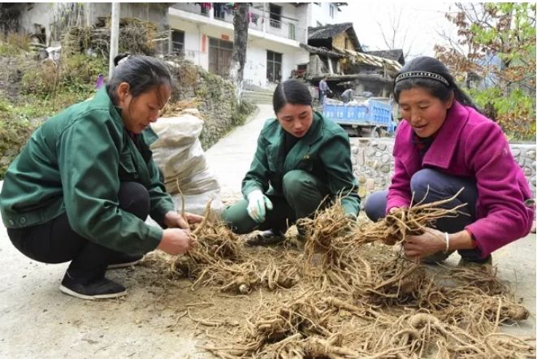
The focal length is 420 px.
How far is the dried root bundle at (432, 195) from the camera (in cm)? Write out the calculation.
Edges: (363, 209), (475, 209)
Physical size ≈ 38.9 cm
Size in the image = 475 - 363 = 112 px
Distance from the camera = focal length * physical size / size in the image = 420 * 38.9 / 112 = 145.9 cm
